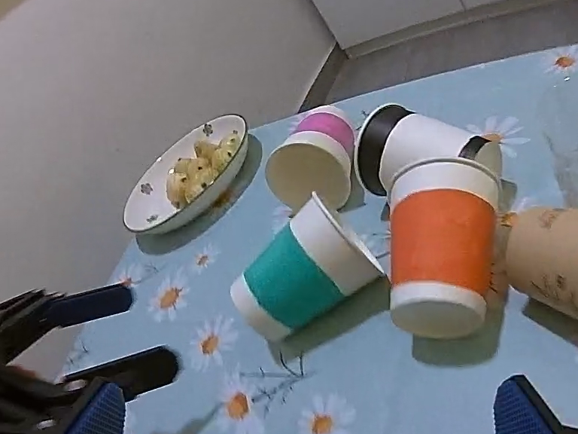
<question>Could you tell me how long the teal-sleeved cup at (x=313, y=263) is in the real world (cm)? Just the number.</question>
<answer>9.5</answer>
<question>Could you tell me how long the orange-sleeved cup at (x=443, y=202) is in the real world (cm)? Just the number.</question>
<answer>10.7</answer>
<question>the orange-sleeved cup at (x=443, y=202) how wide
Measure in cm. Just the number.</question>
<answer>5.9</answer>
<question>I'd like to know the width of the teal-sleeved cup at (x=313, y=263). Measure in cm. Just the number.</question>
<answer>6.0</answer>
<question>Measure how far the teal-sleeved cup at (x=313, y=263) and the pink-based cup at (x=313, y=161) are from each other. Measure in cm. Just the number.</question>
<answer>11.8</answer>
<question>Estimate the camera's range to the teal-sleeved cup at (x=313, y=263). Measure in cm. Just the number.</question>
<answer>29.4</answer>
